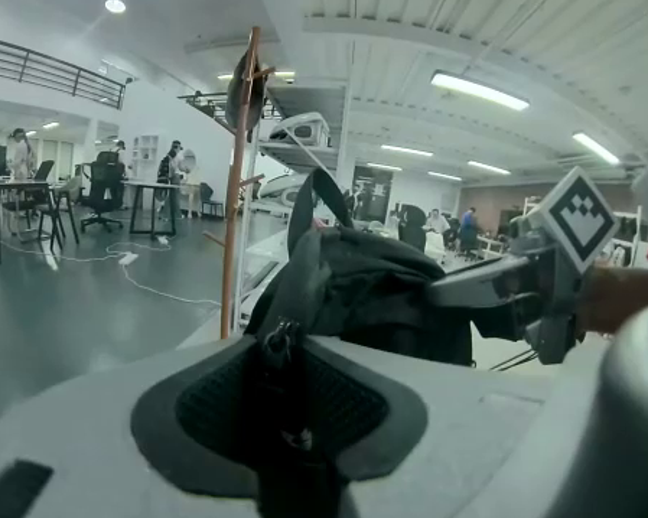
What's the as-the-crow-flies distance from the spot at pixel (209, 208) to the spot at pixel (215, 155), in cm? 124.9 cm
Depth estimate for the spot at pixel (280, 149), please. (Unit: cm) 137.6 cm
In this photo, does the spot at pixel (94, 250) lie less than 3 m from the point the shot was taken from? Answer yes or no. yes
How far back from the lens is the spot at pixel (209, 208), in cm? 426.1 cm
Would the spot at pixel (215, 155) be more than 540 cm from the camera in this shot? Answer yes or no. no
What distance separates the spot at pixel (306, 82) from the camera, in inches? 45.4 in
